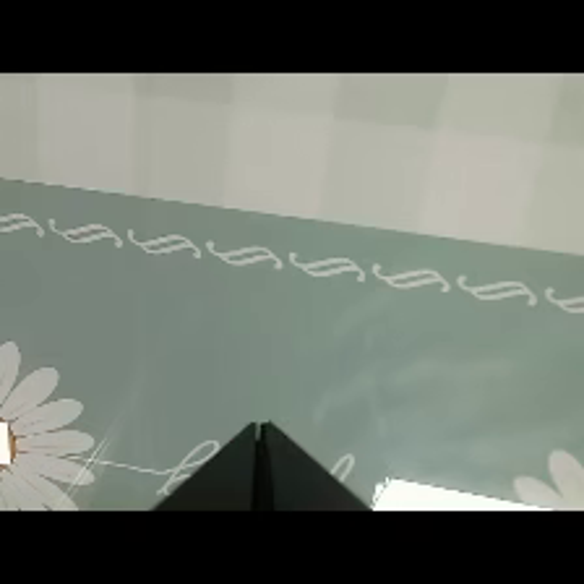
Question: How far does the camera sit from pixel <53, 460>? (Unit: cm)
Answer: 31.1 centimetres

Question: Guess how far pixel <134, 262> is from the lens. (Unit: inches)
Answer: 10.6 inches

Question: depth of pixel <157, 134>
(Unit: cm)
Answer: 24.9 centimetres

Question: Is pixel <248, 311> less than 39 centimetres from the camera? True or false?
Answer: True

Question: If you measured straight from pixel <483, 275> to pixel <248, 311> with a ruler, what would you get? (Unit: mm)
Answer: 101 millimetres

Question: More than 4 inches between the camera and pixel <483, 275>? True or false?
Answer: True

